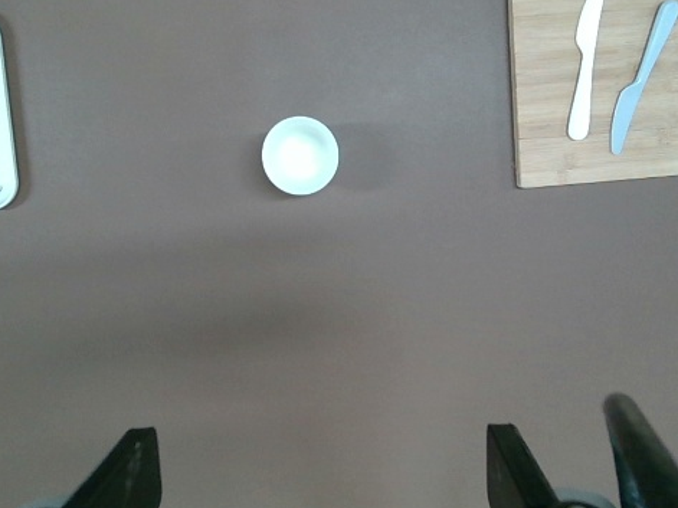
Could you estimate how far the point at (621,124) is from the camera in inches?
Approximately 23.9 inches.
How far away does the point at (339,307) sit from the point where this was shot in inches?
Approximately 26.0 inches.
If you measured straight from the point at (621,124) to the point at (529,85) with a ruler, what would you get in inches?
That's roughly 4.5 inches.
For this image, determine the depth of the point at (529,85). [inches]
I'd say 23.6 inches.
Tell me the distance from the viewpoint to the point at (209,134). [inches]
It's roughly 24.6 inches from the lens.
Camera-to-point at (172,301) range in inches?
Looks like 26.0 inches.
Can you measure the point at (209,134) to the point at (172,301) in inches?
~7.8 inches
